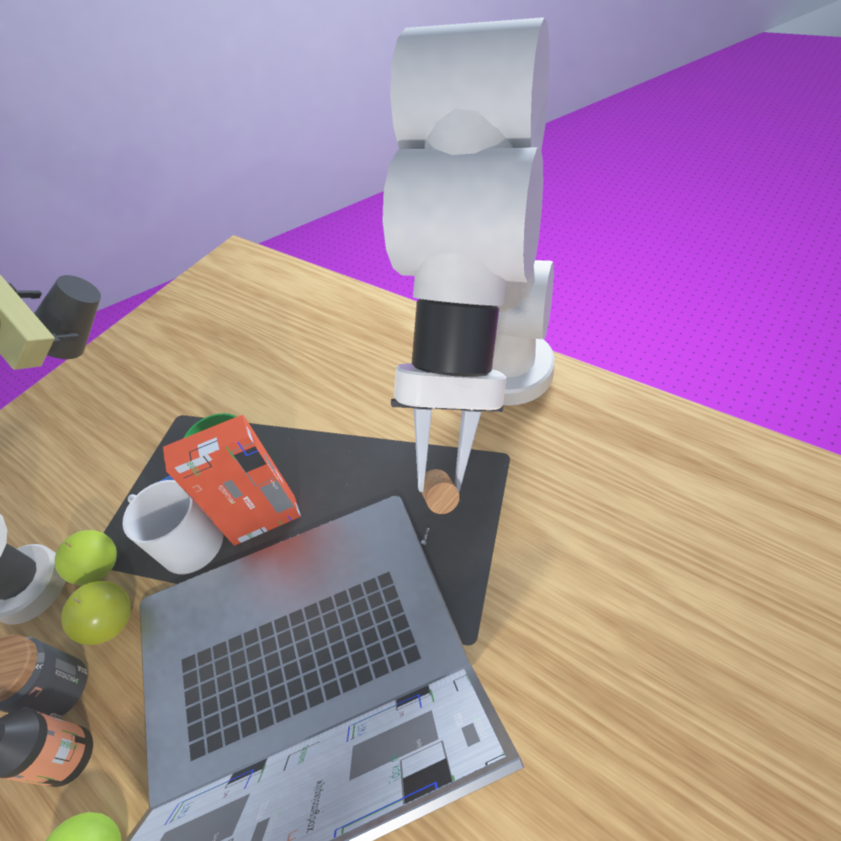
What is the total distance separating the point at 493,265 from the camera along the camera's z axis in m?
0.439

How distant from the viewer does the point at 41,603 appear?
0.731 m

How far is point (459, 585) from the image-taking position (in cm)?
68.1

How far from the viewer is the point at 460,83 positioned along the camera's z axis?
0.422m

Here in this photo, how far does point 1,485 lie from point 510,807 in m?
0.874

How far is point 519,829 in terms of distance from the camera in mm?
527

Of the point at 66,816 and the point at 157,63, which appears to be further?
the point at 157,63

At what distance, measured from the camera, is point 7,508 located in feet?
2.830

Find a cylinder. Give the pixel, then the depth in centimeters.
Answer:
(440, 492), 50.6 centimeters

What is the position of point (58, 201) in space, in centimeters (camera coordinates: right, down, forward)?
(-152.6, -92.4, 237.1)

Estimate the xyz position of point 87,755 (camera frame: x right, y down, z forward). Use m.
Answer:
(-0.366, 0.369, 0.619)

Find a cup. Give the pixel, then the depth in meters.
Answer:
[69,313], 0.860 meters

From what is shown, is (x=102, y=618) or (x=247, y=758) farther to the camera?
(x=102, y=618)

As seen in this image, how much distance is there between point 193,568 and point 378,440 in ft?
0.999

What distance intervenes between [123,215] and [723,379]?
2570mm

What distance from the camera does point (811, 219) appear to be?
238.4cm

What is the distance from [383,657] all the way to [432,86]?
0.560 meters

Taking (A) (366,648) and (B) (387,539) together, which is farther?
(B) (387,539)

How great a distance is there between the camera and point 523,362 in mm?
810
